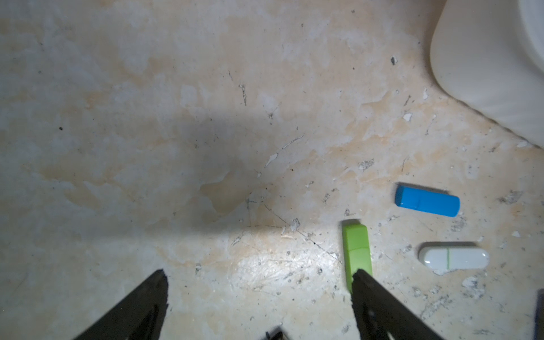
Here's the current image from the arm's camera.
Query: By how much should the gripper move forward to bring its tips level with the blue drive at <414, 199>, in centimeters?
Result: Roughly 6.8 cm.
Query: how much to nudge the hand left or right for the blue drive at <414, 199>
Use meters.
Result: Right 0.122 m.
